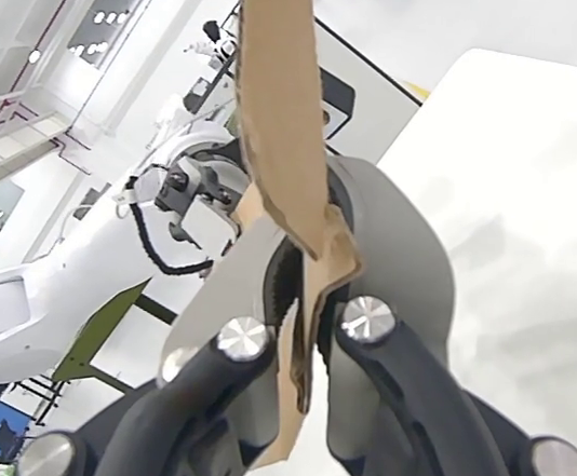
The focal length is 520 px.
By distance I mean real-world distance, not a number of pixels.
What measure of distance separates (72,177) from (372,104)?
17.312 feet

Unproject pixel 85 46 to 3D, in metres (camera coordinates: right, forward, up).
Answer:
(-2.395, 6.151, 2.298)

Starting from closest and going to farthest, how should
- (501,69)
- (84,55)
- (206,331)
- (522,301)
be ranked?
(206,331)
(522,301)
(501,69)
(84,55)

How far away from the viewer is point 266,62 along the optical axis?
8.3cm

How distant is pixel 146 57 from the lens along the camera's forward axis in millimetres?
5853

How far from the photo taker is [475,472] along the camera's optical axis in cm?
6.5

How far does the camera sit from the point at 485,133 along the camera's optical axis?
0.48m

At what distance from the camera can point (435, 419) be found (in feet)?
0.23

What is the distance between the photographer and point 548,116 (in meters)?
0.41

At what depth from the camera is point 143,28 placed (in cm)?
580.9

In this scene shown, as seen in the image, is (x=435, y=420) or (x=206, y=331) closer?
(x=435, y=420)

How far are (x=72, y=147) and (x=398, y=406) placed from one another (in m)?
6.63

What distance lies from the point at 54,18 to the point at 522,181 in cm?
698.6

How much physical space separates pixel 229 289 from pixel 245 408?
2.6 cm

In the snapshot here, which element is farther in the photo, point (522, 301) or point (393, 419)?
point (522, 301)

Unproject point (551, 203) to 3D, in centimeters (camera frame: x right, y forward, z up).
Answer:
(18.8, 35.1, 2.6)

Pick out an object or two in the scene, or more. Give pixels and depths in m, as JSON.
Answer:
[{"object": "carton", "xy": [278, 80], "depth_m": 0.086}]

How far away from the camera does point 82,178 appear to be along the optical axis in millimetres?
6046
